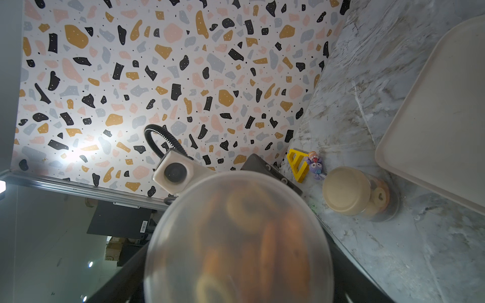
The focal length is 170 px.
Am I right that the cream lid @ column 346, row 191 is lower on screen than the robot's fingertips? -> No.
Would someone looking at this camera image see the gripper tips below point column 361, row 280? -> No.
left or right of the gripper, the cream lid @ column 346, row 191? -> Right.
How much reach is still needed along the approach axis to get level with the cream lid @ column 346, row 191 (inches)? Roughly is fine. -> Approx. 7 in.
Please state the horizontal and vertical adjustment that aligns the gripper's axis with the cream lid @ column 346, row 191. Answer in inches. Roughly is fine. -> 7 in to the right, 4 in down.
